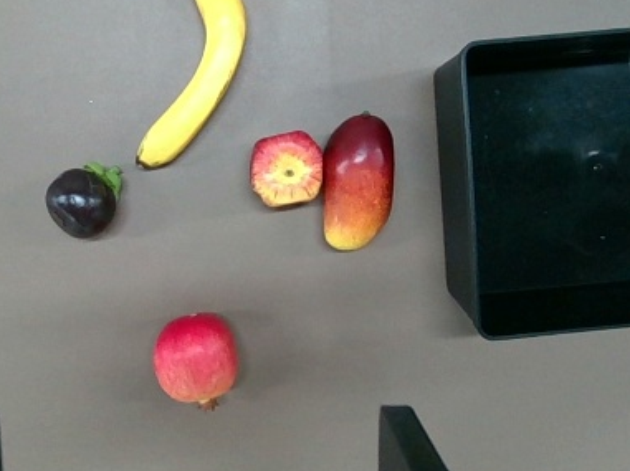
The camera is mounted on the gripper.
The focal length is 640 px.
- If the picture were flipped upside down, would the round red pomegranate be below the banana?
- no
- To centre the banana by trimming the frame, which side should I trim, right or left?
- right
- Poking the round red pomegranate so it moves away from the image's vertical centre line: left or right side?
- right
